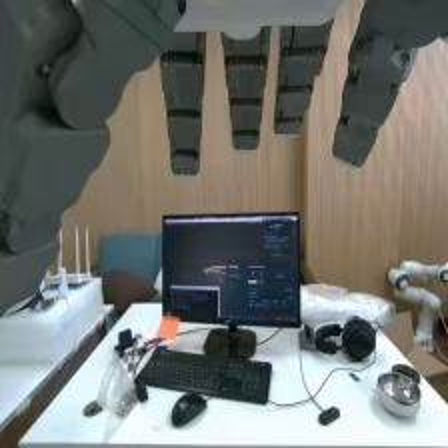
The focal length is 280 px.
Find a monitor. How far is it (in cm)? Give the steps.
Position in the image: (233, 271)
Edge pixels: (165, 278), (299, 278)
Span in pixels = 299 - 165 = 134 px
Actual span ~ 52.3 cm
Distance = focal length * actual span / span in pixels = 280 * 52.3 / 134 = 109.3 cm
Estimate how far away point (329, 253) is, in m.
2.535
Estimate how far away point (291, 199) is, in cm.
269.1
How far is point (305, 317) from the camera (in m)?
1.113
